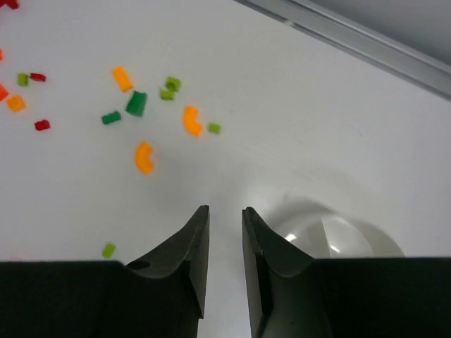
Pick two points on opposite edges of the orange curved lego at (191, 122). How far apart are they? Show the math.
True span: about 4.2 cm
Edges: (187, 106), (195, 136)
Span in the image = sqrt((195 - 187)^2 + (136 - 106)^2) = 31 px
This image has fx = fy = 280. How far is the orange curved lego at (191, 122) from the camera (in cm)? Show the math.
Distance from the camera = focal length * true span / span in the image = 280 * 4.2 / 31 = 37.9 cm
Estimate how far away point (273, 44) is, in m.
0.377
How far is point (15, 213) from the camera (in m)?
0.360
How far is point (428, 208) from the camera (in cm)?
36.3
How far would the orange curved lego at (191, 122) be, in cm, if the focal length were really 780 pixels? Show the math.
Distance from the camera = focal length * true span / span in the image = 780 * 4.2 / 31 = 105.7 cm
